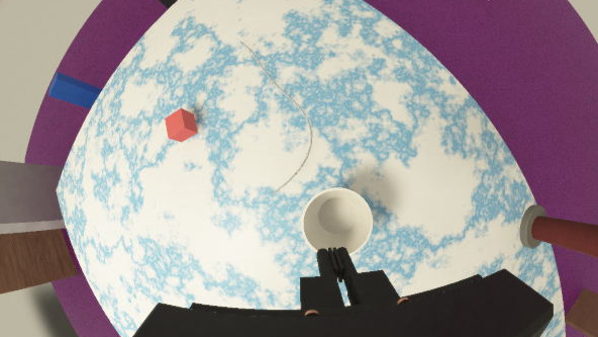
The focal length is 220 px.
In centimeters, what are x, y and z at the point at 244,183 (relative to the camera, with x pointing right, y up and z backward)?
(-9.2, -2.6, -36.8)

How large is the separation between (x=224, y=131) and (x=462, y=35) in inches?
60.91

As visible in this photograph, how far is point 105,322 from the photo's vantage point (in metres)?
1.295

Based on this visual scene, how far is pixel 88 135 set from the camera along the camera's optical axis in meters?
0.470

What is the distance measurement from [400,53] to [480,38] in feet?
4.488

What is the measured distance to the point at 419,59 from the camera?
333mm

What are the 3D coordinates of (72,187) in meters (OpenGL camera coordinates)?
(-0.794, -0.066, -0.477)

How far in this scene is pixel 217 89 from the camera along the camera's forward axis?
391mm

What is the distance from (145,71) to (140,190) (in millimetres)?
306

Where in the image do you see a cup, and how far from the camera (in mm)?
(336, 221), 335 mm

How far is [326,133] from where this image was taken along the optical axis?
13.84 inches

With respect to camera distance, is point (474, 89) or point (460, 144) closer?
point (460, 144)

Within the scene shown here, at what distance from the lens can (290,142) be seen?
36.0 cm

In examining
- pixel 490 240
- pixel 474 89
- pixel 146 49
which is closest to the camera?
pixel 490 240

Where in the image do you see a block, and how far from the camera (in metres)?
[181, 125], 0.350 metres

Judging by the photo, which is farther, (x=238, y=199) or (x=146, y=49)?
(x=146, y=49)

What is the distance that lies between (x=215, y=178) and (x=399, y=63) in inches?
15.47

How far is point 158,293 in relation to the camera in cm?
38.7

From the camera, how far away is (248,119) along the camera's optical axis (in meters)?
0.375
